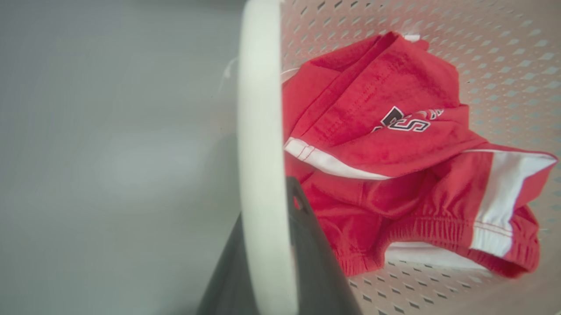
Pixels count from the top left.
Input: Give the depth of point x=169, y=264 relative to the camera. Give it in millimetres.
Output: Close to 202 millimetres.
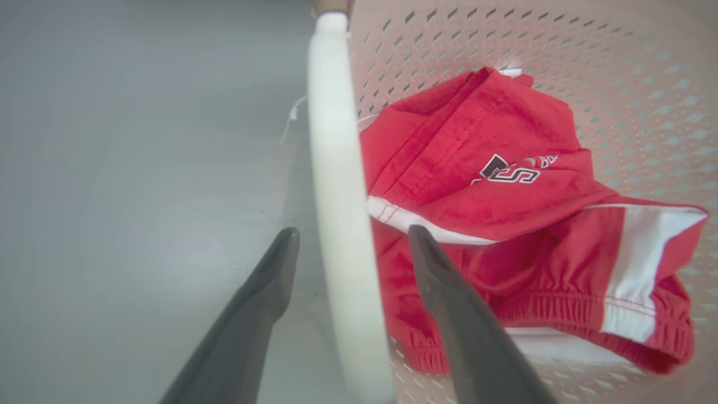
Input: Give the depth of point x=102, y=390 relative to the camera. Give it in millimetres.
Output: Close to 177 millimetres.
